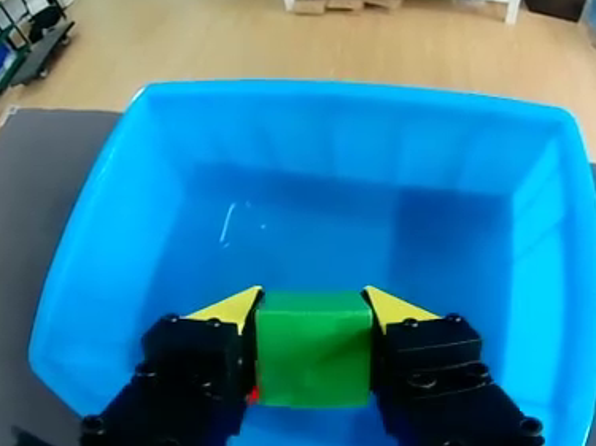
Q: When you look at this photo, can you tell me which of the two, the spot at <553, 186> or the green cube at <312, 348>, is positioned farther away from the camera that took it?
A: The spot at <553, 186>, by depth.
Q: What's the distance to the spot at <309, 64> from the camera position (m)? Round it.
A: About 1.23 m.
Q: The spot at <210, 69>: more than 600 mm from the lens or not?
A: Yes.
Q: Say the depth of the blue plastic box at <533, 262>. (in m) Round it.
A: Depth: 0.13 m.
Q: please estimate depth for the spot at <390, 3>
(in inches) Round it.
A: Approximately 49 in.
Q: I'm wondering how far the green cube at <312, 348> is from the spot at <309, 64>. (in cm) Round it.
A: Approximately 132 cm.
